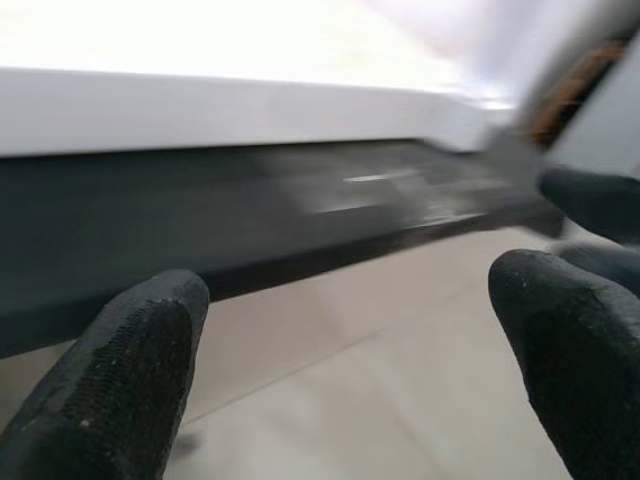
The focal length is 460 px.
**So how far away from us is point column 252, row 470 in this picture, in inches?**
31.9 in

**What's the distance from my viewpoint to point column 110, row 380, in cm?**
6.4 cm

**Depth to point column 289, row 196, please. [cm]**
22.4 cm

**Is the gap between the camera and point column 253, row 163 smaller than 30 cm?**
yes

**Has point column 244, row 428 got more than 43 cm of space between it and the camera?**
yes

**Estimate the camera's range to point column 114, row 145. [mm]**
194 mm

